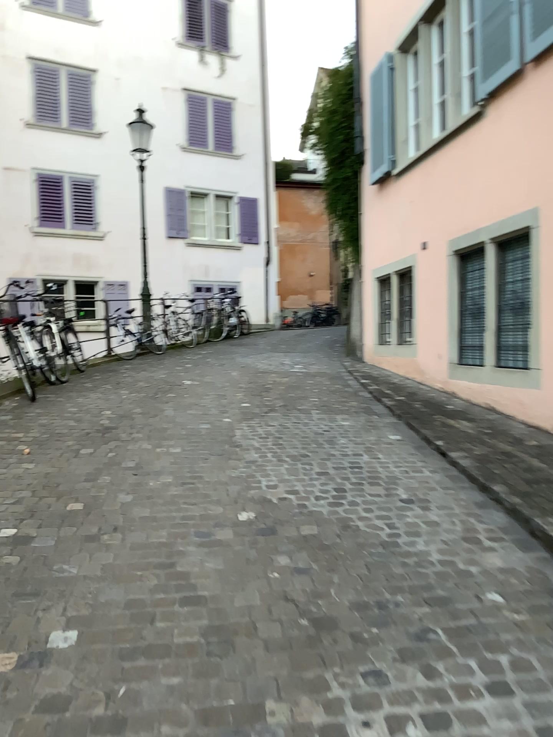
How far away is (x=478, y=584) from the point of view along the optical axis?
2.49 meters

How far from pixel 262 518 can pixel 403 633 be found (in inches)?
43.8

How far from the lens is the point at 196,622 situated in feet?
7.23

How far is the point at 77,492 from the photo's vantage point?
11.2 ft

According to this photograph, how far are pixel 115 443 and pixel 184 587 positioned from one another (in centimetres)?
209

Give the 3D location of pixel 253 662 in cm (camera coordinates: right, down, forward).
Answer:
(-7, 98, 199)

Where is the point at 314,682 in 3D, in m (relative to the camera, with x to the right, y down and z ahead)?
(0.12, 1.00, 1.90)

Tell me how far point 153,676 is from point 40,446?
271 centimetres

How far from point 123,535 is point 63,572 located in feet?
1.28

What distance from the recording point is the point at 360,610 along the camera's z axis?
7.54 ft

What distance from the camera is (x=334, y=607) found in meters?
2.31

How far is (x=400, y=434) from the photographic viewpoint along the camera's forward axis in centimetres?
477

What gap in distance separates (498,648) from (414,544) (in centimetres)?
79

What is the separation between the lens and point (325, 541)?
2871 millimetres

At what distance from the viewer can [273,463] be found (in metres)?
4.00

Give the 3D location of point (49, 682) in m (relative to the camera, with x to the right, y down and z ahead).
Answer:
(-0.69, 0.98, 1.87)

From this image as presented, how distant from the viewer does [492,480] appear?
11.8 ft
